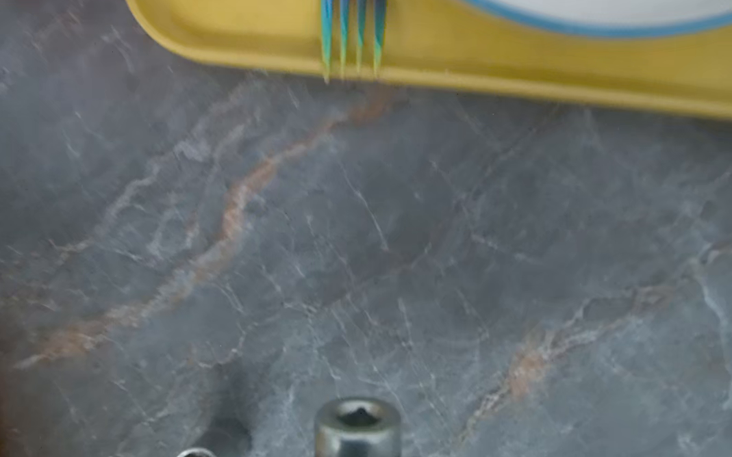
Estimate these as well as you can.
Seen from the camera, the yellow tray at (250,50) lies at a depth of 6.4 inches.
The spot at (667,53) appears at a camera distance of 6.0 inches.
From the lens, the dark socket at (357,440) is about 3.3 inches away.
The estimated depth of the spot at (26,173) from the camera is 6.9 inches.
The vector from the yellow tray at (250,50) to the dark socket at (357,440) has a length of 5.1 inches.
In this image, the depth of the spot at (235,298) is roughly 6.5 inches.
The depth of the spot at (300,354) is 6.4 inches.
The image puts the spot at (270,231) at a depth of 6.5 inches.
